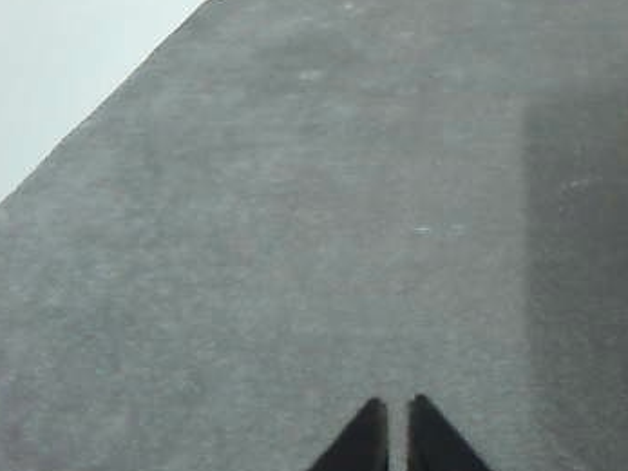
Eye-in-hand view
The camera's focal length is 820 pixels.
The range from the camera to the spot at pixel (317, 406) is 292 mm.
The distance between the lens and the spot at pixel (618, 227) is 352 mm.
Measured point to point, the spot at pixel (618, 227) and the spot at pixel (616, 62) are 191 mm apart.
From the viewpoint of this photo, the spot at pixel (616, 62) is 501 mm away.
